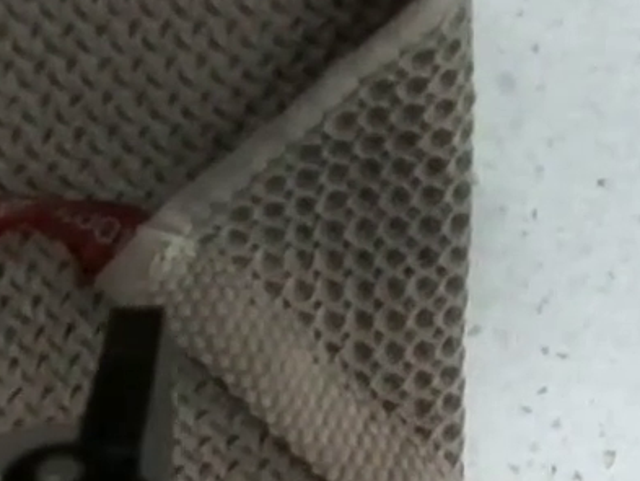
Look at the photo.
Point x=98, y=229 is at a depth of 20.8 centimeters.
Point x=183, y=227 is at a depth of 20.6 centimeters.
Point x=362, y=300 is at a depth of 21.8 centimeters.
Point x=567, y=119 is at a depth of 22.3 centimeters.
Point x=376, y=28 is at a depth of 20.9 centimeters.
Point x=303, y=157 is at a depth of 20.5 centimeters.
